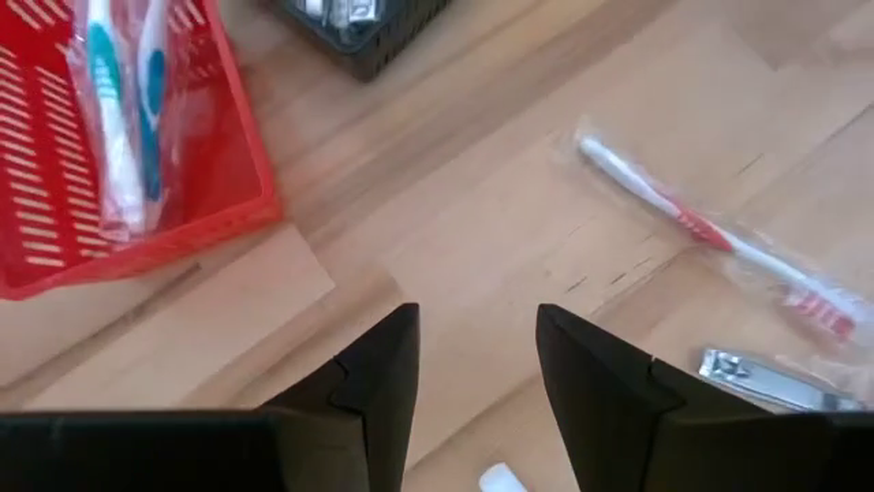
Q1. Suppose the red bin seen at x=56, y=253 gets nudged to the left in the picture; would it end up more centred?
A1. no

Q2. For the part of the red bin seen at x=56, y=253 to be kept by the crop, which half of the frame should be trimmed off, right or left?
A2. right

